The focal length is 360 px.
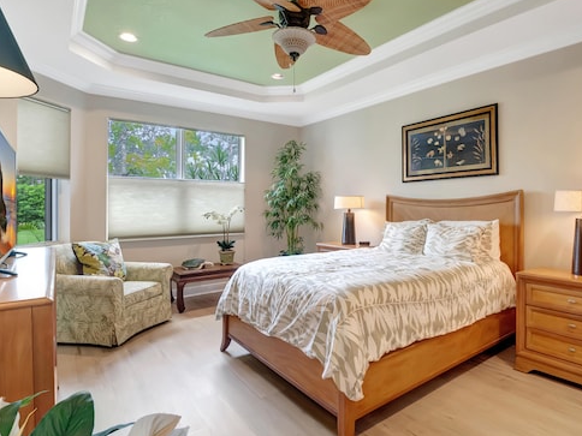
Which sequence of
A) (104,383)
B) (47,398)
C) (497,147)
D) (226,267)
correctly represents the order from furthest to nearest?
(226,267) > (497,147) > (104,383) > (47,398)

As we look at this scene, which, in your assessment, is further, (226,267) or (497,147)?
(226,267)

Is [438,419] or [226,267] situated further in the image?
[226,267]

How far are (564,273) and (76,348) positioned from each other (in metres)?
4.12

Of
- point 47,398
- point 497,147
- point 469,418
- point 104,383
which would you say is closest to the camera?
point 47,398

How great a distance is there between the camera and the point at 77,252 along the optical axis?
12.2ft

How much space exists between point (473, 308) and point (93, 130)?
178 inches

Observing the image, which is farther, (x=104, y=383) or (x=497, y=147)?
(x=497, y=147)

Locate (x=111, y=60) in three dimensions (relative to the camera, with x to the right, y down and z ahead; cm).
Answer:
(-187, -166, 391)

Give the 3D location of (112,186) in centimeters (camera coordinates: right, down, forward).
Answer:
(-219, -40, 469)

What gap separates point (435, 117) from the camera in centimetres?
385

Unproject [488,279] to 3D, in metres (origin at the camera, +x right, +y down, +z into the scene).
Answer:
(1.62, 0.50, 2.80)

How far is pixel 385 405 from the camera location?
90.9 inches

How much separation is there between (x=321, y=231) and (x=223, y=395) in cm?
347

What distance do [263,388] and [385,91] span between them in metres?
3.59

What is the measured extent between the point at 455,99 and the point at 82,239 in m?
4.52

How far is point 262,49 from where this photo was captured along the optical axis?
363 centimetres

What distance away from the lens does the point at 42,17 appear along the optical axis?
9.37 feet

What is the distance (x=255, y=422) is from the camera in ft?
7.23

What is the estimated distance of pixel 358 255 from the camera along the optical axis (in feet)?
11.1

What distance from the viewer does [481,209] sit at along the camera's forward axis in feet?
11.2

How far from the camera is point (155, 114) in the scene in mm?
4862

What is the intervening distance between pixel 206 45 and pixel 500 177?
3.17 m
